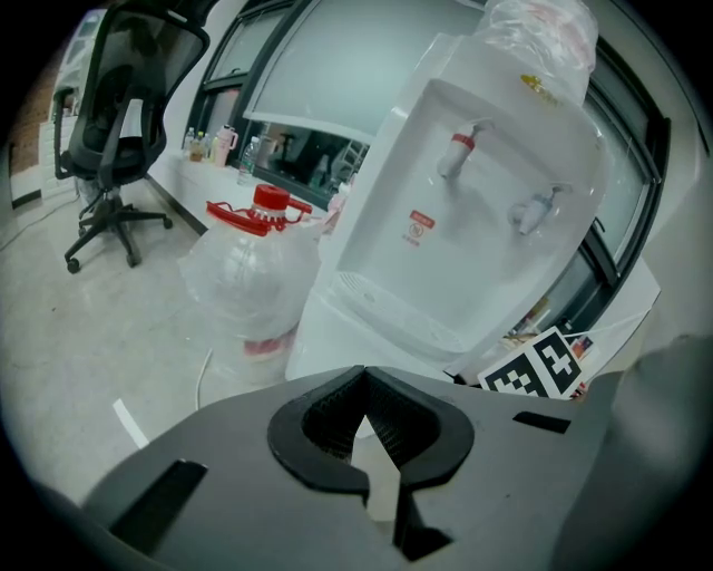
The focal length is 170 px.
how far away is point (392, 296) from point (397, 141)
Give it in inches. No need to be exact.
8 inches
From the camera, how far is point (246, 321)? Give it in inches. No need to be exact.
11 inches
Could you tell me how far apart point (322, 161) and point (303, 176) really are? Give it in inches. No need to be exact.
6 inches
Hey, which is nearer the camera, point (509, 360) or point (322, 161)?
Point (509, 360)
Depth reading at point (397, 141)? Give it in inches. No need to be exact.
6 inches
